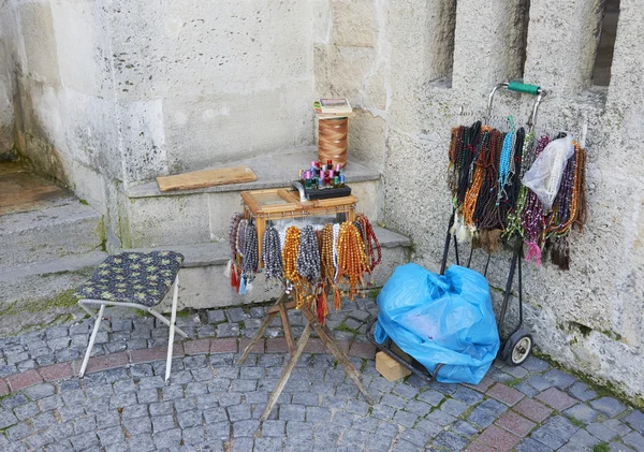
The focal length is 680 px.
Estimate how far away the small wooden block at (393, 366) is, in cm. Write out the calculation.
Opposite edges: (375, 353), (408, 375)
Physical size ≈ 22.6 cm
Size in the image = √((408 − 375)² + (375 − 353)²) = 40 px
Depth = focal length × physical size / size in the image = 680 × 22.6 / 40 = 384.2 cm
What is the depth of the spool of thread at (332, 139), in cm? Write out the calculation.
Opposite edges: (341, 116), (340, 167)
Physical size ≈ 36.5 cm
Size in the image = √((341 − 340)² + (167 − 116)²) = 51 px
Depth = focal length × physical size / size in the image = 680 × 36.5 / 51 = 486.7 cm
